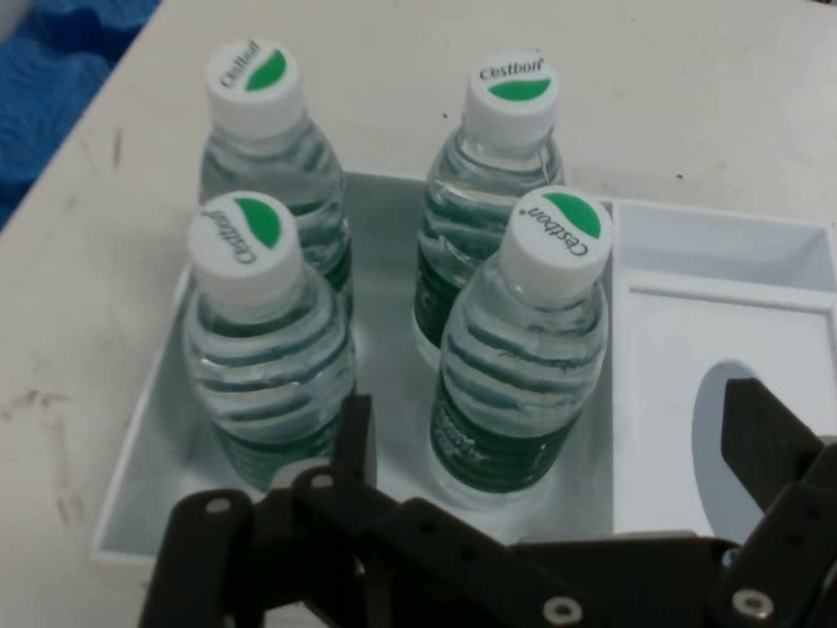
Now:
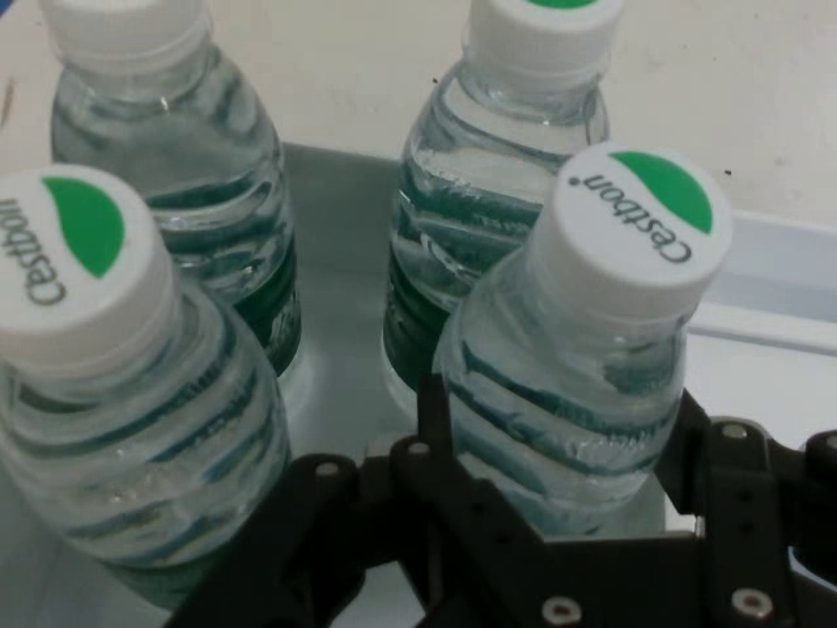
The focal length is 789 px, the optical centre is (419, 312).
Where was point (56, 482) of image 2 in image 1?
[223, 381]
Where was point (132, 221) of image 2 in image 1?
[285, 221]
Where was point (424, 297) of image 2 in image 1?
[443, 279]
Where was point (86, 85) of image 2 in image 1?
[229, 144]
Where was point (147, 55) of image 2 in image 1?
[274, 126]
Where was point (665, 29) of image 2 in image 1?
[630, 79]
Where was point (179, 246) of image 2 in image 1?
hidden
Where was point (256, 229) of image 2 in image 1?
[329, 234]
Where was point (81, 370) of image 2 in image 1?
[255, 303]
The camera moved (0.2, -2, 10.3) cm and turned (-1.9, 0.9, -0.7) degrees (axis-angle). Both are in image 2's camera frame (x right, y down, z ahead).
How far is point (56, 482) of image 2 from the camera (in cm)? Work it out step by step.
Match in image 1: (223, 381)
Lens distortion: small
Without the rotation = (223, 381) rotated by (1.9, -0.9, 0.7) degrees = (210, 352)
Disparity in x = 210 - 56 = 154 px
Pixels from centre = 210 - 419 = -209 px
Depth = (focal length × move right - pixels from centre × move ahead) / disparity = (789 × 0.2 - (-209) × 10.3) / 154 = (157.8 - (-2152.7)) / 154 = 2310.5 / 154 = 15.0 cm
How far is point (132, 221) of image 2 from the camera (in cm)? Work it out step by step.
Match in image 1: (285, 221)
Lens distortion: small
Without the rotation = (285, 221) rotated by (1.9, -0.9, 0.7) degrees = (273, 192)
Disparity in x = 273 - 132 = 141 px
Pixels from centre = 273 - 419 = -146 px
Depth = (focal length × move right - pixels from centre × move ahead) / disparity = (789 × 0.2 - (-146) × 10.3) / 141 = (157.8 - (-1503.8)) / 141 = 1661.6 / 141 = 11.8 cm
